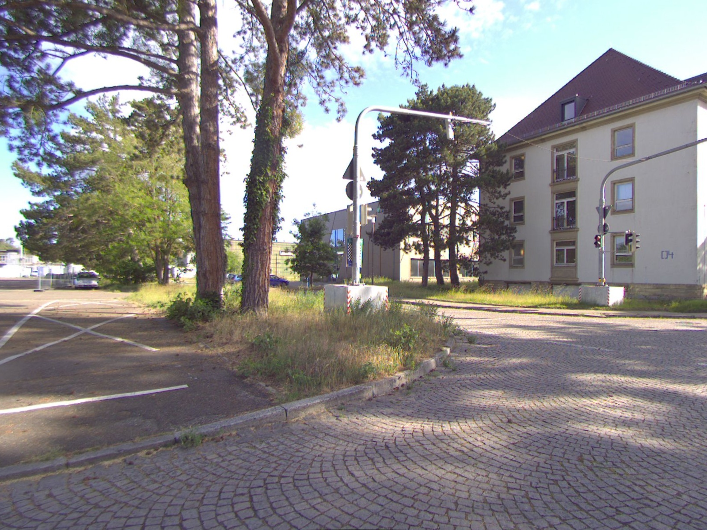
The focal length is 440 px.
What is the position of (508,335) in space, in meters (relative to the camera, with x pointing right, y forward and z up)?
(3.74, 10.41, -1.64)

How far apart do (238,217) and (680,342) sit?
10.6 meters

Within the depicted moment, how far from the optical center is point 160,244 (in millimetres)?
39093

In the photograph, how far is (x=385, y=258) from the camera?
169 ft

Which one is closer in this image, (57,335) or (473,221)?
(57,335)

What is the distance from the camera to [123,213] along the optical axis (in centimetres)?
3711

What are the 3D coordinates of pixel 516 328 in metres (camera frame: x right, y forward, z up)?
(4.37, 11.59, -1.64)

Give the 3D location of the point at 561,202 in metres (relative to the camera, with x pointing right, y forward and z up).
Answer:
(15.69, 32.60, 4.55)

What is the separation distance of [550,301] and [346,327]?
50.5 feet

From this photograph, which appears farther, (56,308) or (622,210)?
(622,210)

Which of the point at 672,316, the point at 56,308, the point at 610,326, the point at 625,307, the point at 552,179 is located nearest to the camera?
the point at 610,326

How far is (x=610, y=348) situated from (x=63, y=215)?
146ft

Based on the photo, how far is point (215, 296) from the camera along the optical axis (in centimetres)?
1126

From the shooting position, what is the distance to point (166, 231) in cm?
3686

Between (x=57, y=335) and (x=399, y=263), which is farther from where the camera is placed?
(x=399, y=263)

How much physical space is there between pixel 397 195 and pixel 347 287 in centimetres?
2144

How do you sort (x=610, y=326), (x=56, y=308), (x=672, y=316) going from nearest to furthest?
1. (x=610, y=326)
2. (x=56, y=308)
3. (x=672, y=316)

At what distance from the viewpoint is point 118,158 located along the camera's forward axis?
122 feet

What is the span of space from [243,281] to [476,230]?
26.4 metres

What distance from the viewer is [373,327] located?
922 cm

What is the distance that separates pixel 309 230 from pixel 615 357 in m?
35.1

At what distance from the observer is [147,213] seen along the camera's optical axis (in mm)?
40575

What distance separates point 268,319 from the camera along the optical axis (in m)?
9.99
